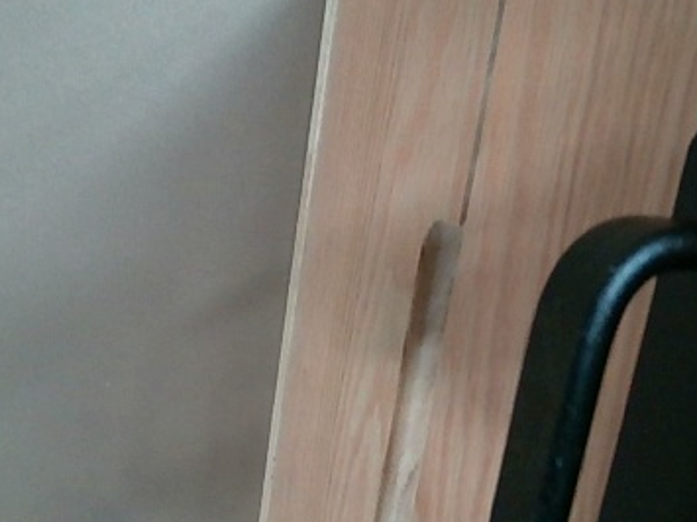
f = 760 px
Query: Which of pixel (105, 106) and pixel (403, 167) is the camera farther from? Answer in a sentence.
Result: I think pixel (105, 106).
Query: how about pixel (140, 466), is it farther than 160 mm from the camera
Result: yep
Query: Range to pixel (593, 212)? Answer in a sentence.
Result: It's about 169 mm away.
Query: Pixel (303, 214) to pixel (140, 466), how far? Tell me briefly.
Result: Roughly 147 mm.
Query: Estimate depth: pixel (311, 479). Tell me briefly.
Result: Depth: 325 mm.
Query: In this picture, how far from the camera is pixel (303, 214)? Tell me briefly.
Result: Close to 366 mm.
Query: Can you estimate how far pixel (377, 411) is from pixel (105, 106)? Tell me briefly.
Result: About 178 mm apart.
Query: Looking at this photo, what's the depth of pixel (377, 411)? Tell me briefly.
Result: About 265 mm.
